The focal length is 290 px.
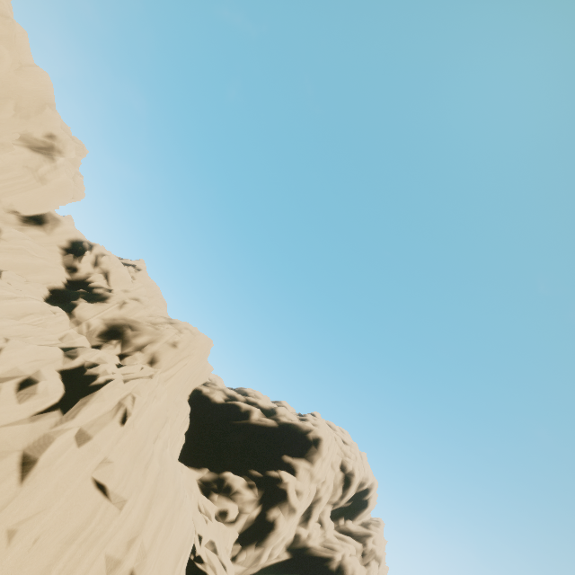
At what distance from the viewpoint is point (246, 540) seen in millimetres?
23969

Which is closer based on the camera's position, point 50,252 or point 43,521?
point 43,521

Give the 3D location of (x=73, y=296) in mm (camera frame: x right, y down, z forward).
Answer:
(-18353, 808, 24625)

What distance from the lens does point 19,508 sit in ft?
30.0

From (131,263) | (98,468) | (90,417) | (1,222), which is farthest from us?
(131,263)

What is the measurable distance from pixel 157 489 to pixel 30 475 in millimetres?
6009

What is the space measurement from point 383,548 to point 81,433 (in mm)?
38239

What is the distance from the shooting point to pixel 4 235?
2262 cm

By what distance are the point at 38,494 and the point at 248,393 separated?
26946mm

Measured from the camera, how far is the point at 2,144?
22.6 m

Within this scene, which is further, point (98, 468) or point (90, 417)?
point (90, 417)

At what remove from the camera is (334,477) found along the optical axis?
32469 mm

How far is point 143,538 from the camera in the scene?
1213 centimetres

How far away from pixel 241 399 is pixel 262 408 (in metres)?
2.72

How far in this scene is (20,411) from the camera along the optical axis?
11.6 metres

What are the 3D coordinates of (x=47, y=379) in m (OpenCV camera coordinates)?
(-11.19, 4.29, 13.39)

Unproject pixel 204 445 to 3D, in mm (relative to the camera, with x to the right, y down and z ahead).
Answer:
(-7963, 15108, 27547)

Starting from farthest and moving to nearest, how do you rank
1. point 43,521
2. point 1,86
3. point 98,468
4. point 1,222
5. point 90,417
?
point 1,222 > point 1,86 > point 90,417 > point 98,468 > point 43,521

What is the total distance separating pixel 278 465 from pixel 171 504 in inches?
629

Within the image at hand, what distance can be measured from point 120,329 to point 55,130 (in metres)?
17.3

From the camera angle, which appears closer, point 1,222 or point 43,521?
point 43,521

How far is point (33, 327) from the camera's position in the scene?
675 inches

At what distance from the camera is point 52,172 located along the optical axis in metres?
27.8
